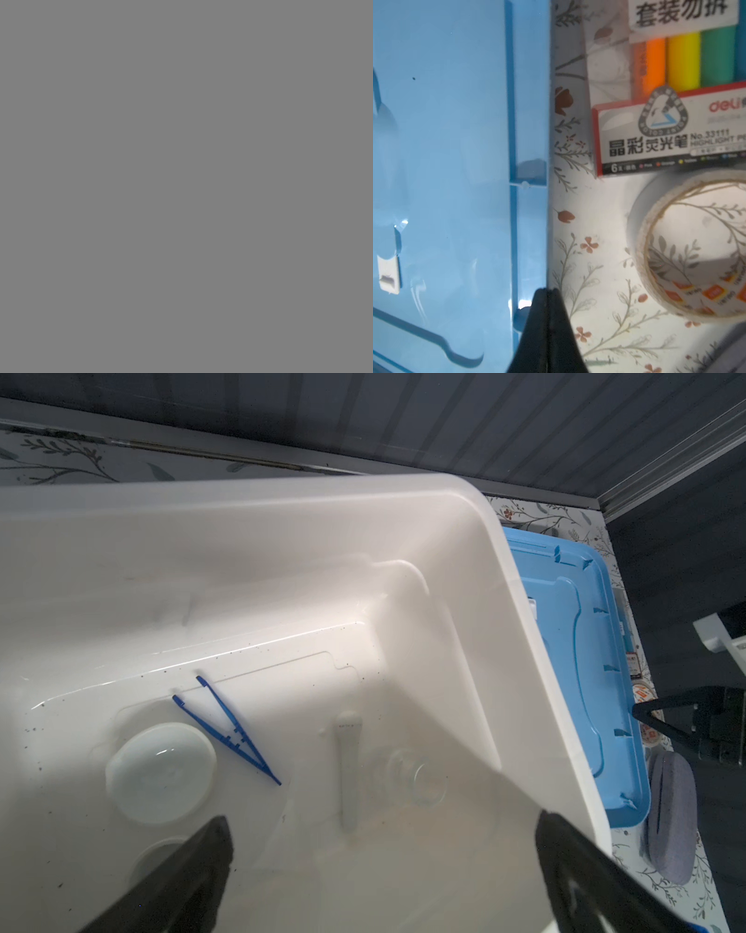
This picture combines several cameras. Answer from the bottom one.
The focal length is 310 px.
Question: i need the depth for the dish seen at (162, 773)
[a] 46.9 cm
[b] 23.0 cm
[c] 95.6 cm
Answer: [b]

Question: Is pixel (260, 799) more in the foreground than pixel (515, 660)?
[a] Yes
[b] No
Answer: [b]

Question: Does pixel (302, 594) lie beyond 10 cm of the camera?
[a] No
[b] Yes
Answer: [b]

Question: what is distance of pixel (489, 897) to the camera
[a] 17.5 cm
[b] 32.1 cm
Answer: [a]

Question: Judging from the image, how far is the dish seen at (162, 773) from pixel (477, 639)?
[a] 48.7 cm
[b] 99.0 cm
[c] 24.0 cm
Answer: [c]

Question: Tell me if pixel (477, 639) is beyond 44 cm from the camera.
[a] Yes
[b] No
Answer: [b]

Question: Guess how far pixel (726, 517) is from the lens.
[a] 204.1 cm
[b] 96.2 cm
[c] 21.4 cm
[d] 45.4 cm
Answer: [d]

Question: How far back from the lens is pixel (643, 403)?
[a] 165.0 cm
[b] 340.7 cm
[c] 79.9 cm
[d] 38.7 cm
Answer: [d]

